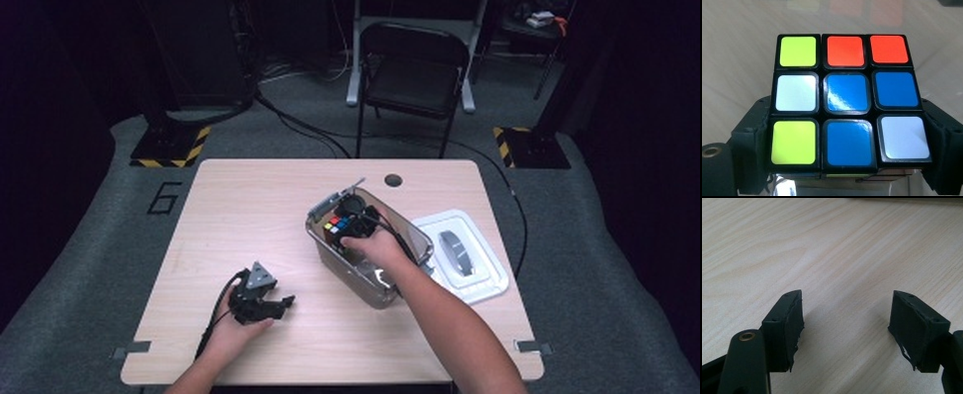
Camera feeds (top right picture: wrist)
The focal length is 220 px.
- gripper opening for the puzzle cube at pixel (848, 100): 0.056m
